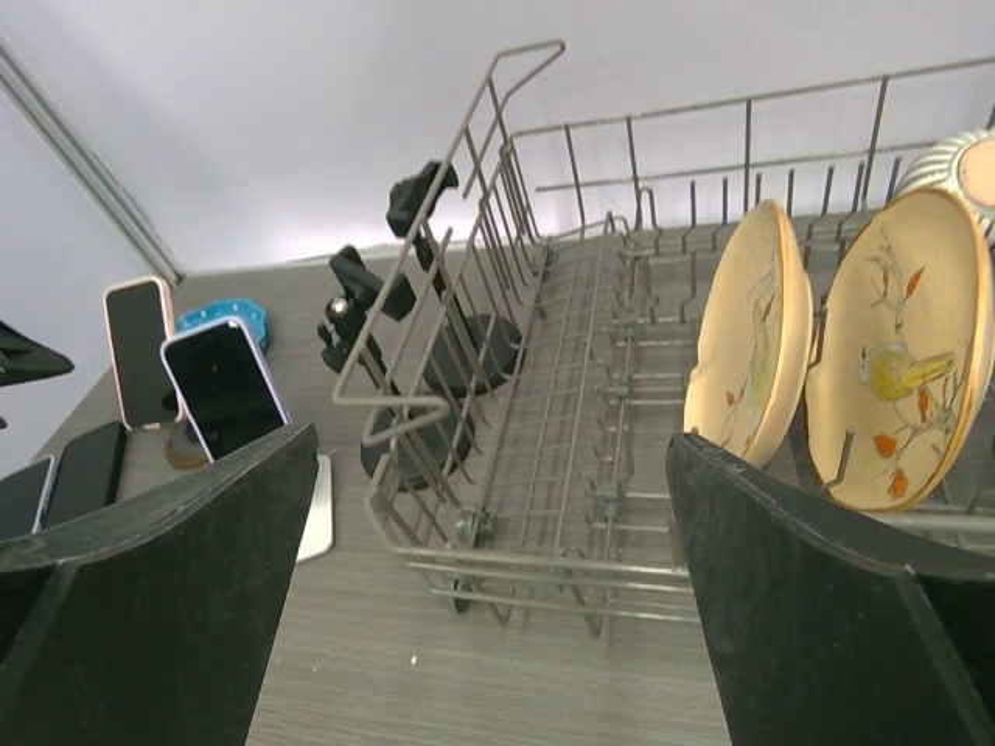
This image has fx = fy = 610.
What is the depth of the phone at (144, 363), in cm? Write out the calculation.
Real span ≈ 15.0 cm
Edges: (134, 280), (152, 428)
Apparent span = √((152 − 134)² + (428 − 280)²) = 149 px
Distance = focal length × real span ÷ apparent span = 610 × 15.0 ÷ 149 = 61.4 cm
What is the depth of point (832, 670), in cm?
7.5
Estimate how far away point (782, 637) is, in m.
0.088
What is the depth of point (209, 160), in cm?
83.4
